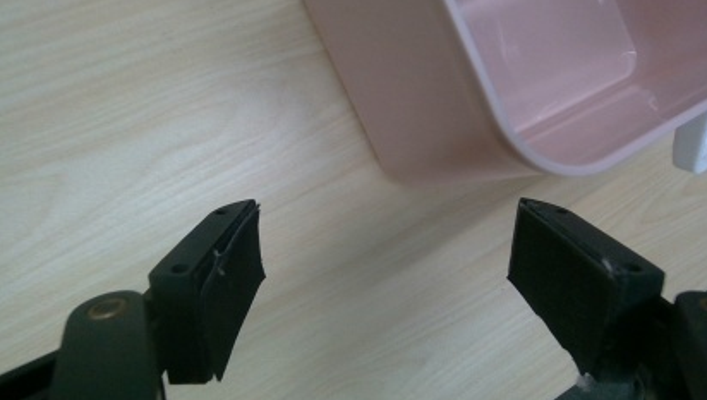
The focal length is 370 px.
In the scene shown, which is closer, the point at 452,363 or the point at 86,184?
the point at 86,184

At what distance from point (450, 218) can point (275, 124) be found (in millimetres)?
119

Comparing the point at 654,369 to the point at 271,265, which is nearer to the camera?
the point at 654,369

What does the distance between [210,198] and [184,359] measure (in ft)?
0.47

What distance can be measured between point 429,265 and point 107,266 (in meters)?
0.18

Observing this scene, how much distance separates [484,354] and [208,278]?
21.5 cm

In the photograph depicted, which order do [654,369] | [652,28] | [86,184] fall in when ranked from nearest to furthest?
[654,369] < [86,184] < [652,28]

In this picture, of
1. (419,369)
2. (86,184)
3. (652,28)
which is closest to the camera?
(86,184)

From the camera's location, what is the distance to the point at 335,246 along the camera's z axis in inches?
8.46

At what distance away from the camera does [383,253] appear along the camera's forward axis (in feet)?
0.73

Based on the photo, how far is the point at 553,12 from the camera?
24.8 centimetres

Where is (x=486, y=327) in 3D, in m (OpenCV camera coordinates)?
(0.084, 0.080, 0.235)

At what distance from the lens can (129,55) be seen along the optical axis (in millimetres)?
192

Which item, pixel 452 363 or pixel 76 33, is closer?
pixel 76 33

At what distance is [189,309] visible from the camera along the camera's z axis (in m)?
0.07

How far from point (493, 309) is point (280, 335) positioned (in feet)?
0.44

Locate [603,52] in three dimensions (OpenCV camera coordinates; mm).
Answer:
(172, -102, 257)

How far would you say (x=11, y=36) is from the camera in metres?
0.18

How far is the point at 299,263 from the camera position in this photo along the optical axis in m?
0.21

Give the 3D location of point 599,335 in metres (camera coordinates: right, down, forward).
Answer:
(0.047, 0.026, 0.071)

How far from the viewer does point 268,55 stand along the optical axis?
20.8 cm

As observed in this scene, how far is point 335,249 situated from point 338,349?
5.8 cm

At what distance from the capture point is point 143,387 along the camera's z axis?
0.05 m
